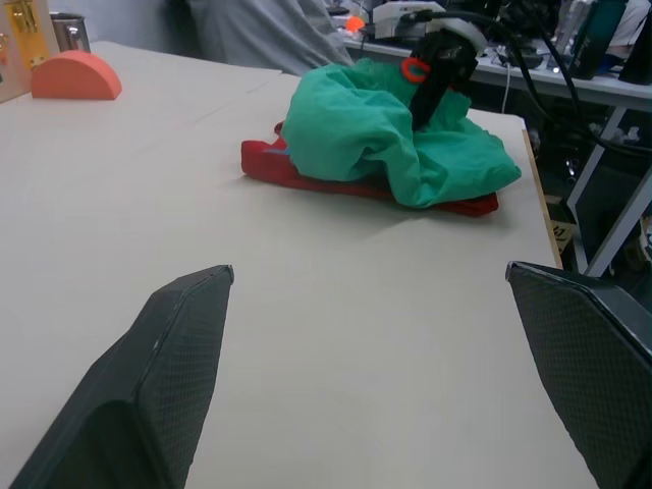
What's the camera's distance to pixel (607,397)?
Estimated at 6.6 centimetres.
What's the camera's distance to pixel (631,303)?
Estimated at 6.9 centimetres.
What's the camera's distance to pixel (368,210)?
Estimated at 34.0 centimetres.
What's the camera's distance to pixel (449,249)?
Estimated at 30.5 centimetres.
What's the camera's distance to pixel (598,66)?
Estimated at 98.6 centimetres.
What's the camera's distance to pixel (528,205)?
Estimated at 37.6 centimetres.
